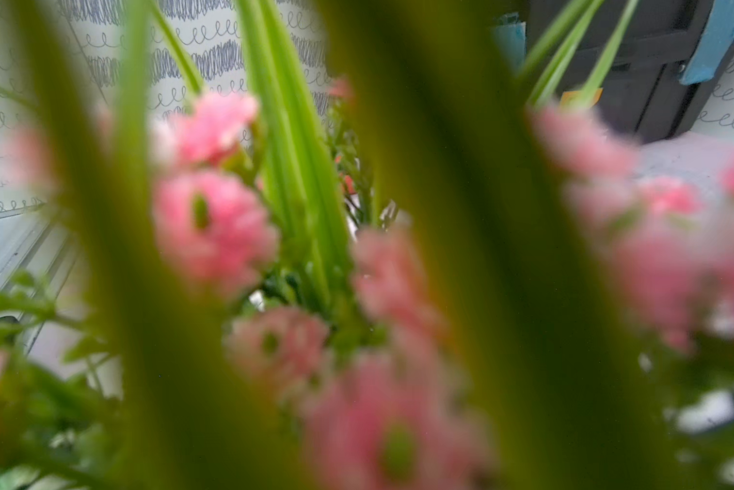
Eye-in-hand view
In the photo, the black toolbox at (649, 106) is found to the right of the gripper.
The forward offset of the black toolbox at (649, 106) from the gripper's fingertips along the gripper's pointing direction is 0.30 m.
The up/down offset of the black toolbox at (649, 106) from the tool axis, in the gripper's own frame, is 0.06 m up.
